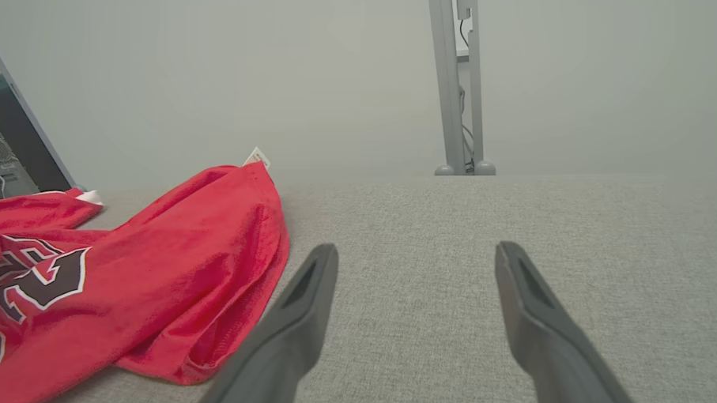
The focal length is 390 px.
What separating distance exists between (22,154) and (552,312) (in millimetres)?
1950

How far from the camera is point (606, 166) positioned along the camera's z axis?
0.637m

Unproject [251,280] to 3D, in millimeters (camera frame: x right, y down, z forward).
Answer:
(-75, 57, 286)

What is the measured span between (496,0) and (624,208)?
0.431 metres

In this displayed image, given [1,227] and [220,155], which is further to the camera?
[220,155]

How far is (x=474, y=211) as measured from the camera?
0.335 metres

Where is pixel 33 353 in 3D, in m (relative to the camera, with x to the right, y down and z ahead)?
(-0.194, 0.092, 0.248)

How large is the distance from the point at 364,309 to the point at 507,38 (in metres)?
0.541

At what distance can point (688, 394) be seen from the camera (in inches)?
6.13

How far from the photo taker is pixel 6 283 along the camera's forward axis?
0.291 meters

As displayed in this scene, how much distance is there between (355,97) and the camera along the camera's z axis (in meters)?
0.727

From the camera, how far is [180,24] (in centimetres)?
76.6

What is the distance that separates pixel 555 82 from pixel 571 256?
45.8cm

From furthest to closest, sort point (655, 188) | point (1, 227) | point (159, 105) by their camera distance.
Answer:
point (159, 105)
point (1, 227)
point (655, 188)

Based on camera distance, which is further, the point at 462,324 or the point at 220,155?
the point at 220,155

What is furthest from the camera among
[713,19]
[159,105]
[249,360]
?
[159,105]

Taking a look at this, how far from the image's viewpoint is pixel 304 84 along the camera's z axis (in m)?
0.745

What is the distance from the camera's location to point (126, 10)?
78.9 cm

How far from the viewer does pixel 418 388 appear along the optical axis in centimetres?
19.2

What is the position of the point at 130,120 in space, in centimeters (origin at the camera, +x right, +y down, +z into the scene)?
(-49.1, -17.4, 91.2)

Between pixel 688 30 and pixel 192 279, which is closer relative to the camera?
pixel 192 279

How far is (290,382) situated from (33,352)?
0.259 metres

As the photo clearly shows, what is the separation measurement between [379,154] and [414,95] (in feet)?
0.446
